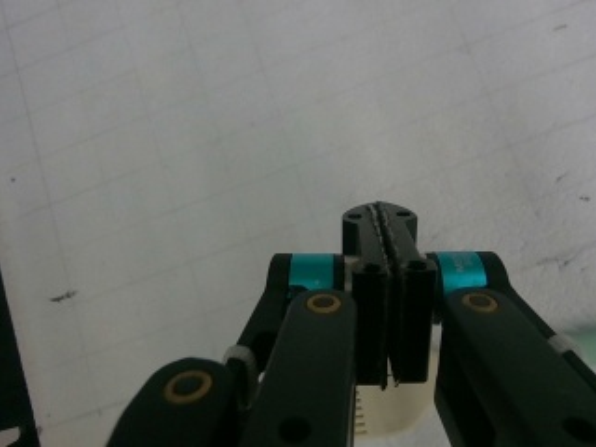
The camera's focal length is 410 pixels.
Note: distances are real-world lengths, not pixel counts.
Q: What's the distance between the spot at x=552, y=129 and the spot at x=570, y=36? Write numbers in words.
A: Three centimetres
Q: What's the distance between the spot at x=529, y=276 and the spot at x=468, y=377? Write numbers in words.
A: Eight centimetres
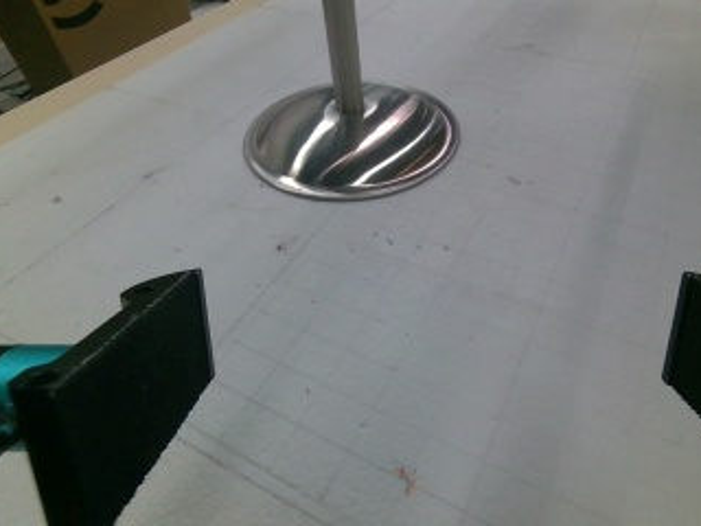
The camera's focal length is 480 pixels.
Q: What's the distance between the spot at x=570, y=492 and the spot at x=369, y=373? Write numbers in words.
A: Nine centimetres
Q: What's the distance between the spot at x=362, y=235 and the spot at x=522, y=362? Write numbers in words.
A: Eleven centimetres
